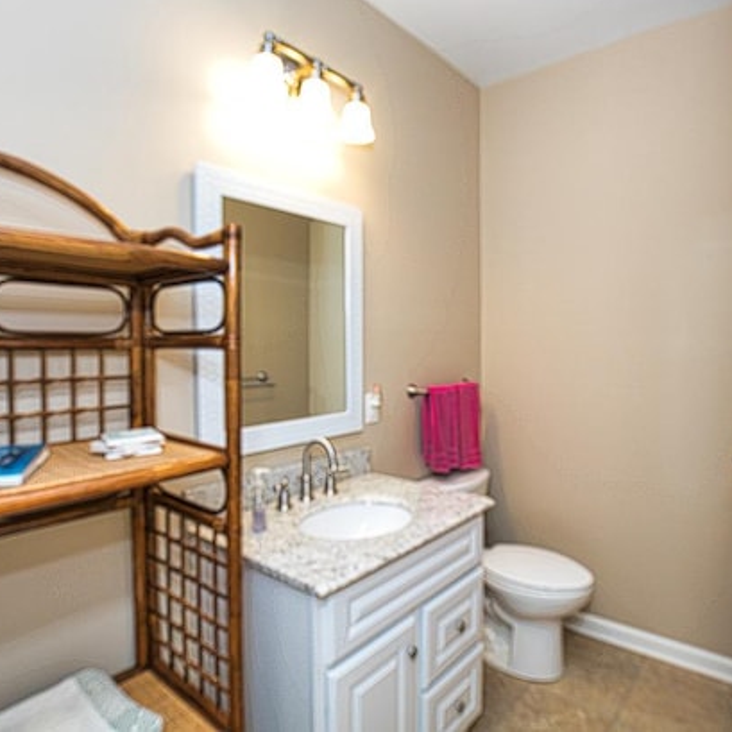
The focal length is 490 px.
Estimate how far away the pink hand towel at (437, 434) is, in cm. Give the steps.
Edge pixels: (438, 384), (440, 474)
Real span ≈ 39.3 cm
Span in pixels = √((440 - 438)² + (474 - 384)²) = 90 px
Depth = focal length × real span / span in pixels = 490 × 39.3 / 90 = 214.0 cm
